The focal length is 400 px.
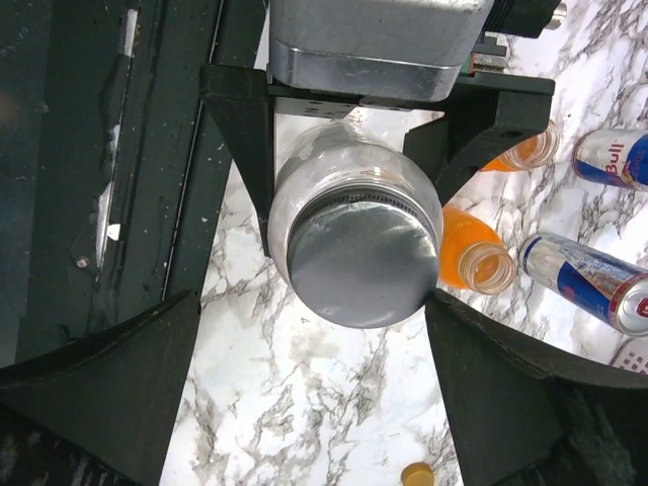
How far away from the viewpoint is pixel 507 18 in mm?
82

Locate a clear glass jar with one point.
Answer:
(304, 177)

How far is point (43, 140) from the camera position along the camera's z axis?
1.123 feet

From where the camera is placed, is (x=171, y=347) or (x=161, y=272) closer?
(x=171, y=347)

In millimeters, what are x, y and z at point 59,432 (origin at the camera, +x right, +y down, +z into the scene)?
(-48, 34, 71)

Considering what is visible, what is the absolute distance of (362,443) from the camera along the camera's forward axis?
0.476 metres

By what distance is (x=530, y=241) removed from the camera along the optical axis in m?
0.415

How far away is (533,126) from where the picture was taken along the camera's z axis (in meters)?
0.139

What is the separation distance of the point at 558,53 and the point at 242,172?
13.95 inches

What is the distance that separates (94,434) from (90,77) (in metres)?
0.344

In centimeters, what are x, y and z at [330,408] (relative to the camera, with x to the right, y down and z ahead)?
(0.4, 18.8, 45.6)

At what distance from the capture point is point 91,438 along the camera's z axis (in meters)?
0.081

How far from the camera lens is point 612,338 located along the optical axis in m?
0.472

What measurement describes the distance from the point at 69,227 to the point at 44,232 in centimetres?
2.4

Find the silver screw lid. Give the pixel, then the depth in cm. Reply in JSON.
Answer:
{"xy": [359, 258], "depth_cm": 13.8}

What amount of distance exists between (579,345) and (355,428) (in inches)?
11.22

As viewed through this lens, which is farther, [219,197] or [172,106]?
[219,197]

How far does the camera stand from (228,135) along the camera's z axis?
151mm

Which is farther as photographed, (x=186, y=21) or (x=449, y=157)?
(x=186, y=21)
